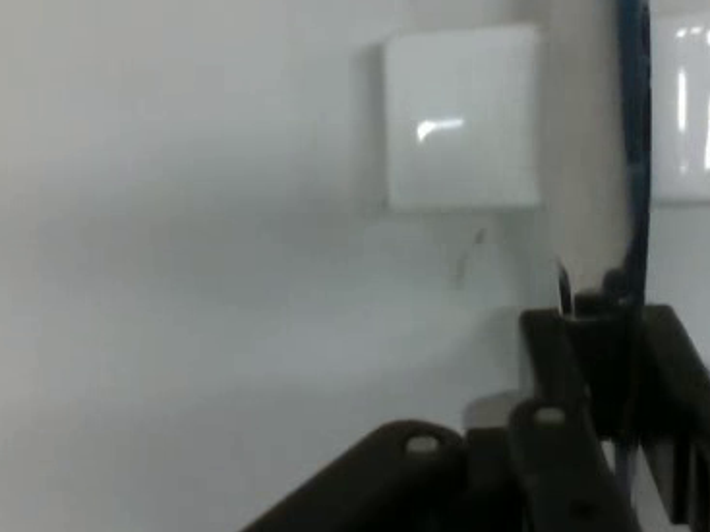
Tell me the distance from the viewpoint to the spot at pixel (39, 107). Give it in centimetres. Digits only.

23.4

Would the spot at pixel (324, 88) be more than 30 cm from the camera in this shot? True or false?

false

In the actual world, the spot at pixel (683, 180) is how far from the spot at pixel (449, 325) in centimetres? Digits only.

5.3

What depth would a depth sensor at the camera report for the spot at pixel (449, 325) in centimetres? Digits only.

22.0

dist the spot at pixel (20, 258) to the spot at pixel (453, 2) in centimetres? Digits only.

10.0

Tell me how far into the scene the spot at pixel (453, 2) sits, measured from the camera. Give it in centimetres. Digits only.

21.3

